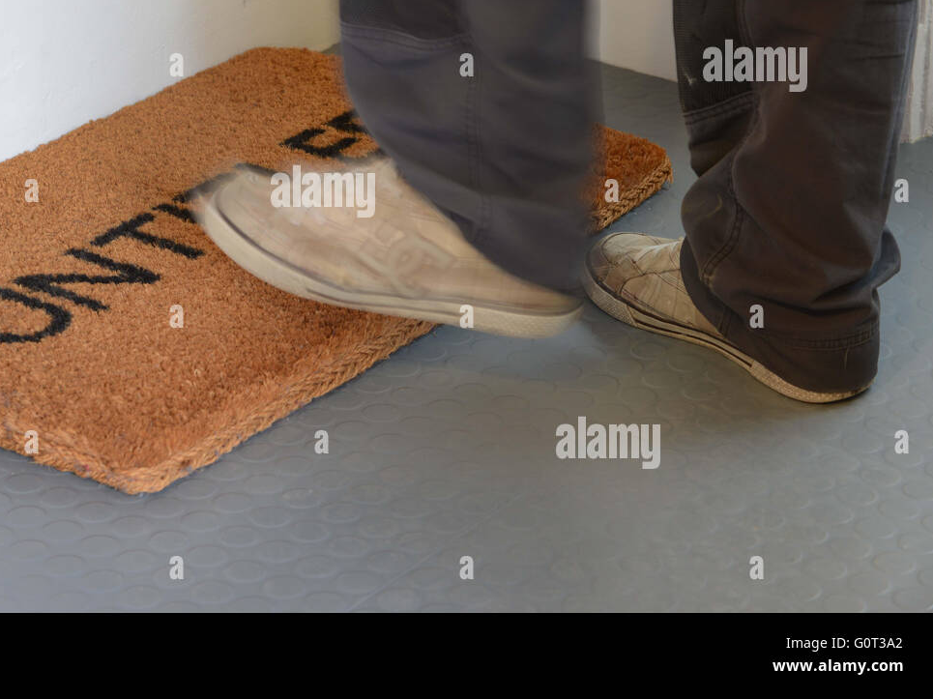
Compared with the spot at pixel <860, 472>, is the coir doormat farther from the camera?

yes

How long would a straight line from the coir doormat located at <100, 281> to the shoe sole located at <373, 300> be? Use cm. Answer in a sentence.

They're about 24cm apart.

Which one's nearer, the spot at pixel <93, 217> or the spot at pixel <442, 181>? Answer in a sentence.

Pretty sure it's the spot at pixel <442, 181>.

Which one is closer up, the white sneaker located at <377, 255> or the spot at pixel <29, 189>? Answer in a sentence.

The white sneaker located at <377, 255> sits closer.

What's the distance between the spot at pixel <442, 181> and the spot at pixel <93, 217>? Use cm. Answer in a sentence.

It's about 36cm.

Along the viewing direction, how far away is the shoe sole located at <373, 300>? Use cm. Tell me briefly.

About 140cm.

